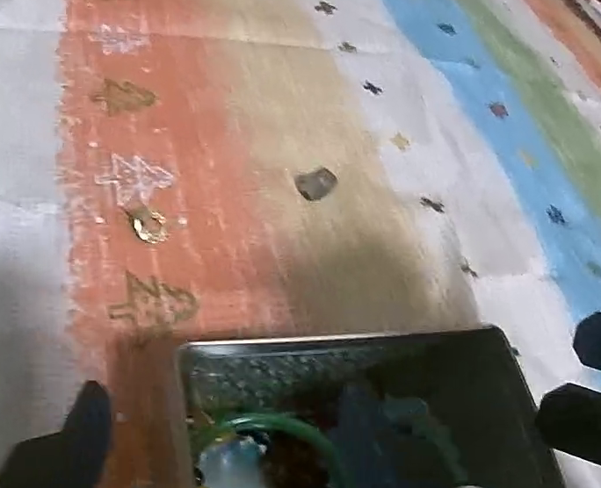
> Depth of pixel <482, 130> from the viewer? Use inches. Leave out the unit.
17.1
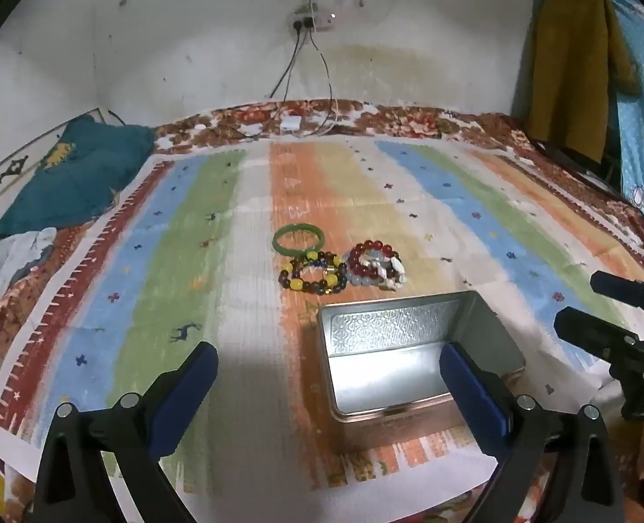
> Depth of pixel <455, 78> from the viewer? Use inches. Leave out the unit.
37.9
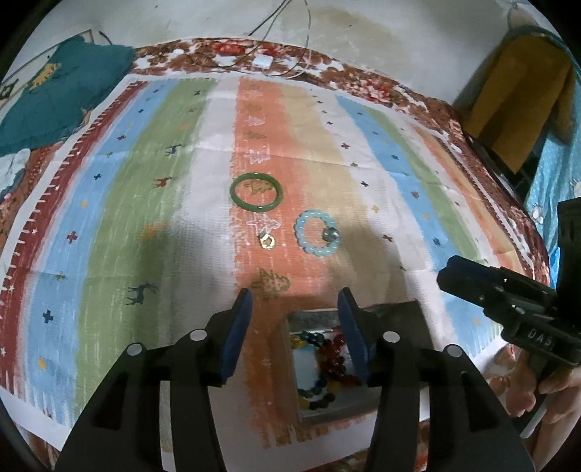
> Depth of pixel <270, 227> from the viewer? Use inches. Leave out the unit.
11.0
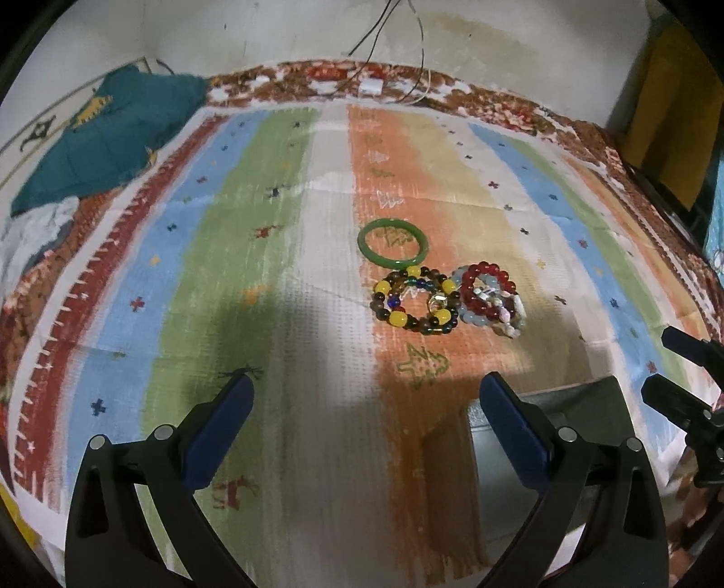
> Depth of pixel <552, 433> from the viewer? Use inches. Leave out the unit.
2.4
